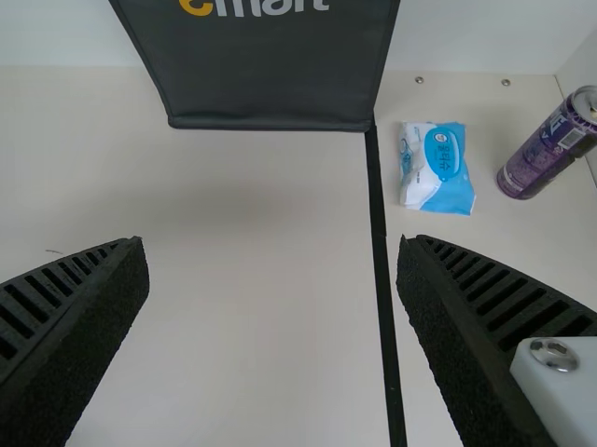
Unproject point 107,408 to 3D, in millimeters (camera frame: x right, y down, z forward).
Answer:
(-203, 197, 385)

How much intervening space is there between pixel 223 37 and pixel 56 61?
1.169 feet

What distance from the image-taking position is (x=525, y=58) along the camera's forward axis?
1.889 ft

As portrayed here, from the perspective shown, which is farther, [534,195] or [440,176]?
[534,195]

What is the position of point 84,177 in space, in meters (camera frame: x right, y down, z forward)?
(-0.298, -0.063, 0.505)

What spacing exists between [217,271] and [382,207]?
230 millimetres

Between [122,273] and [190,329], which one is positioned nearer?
[122,273]

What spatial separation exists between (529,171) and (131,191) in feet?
1.69

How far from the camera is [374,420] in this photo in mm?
384

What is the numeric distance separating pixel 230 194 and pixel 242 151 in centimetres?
7.1

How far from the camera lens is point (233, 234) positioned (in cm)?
47.1

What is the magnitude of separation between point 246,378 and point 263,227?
182 mm

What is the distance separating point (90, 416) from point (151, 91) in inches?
17.84

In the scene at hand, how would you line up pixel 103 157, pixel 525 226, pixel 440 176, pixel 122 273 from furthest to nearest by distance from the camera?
pixel 103 157
pixel 525 226
pixel 440 176
pixel 122 273

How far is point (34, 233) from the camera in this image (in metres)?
0.47

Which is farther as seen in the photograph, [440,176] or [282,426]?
[440,176]

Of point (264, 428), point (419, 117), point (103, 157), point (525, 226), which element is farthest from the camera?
point (419, 117)

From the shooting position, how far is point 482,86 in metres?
0.59

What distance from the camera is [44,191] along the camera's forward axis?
1.623 feet

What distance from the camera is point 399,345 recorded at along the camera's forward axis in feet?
1.36

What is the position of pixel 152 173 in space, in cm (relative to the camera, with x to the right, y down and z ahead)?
(-20.4, -6.9, 50.8)

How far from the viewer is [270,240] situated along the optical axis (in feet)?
1.54

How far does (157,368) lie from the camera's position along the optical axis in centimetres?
40.2
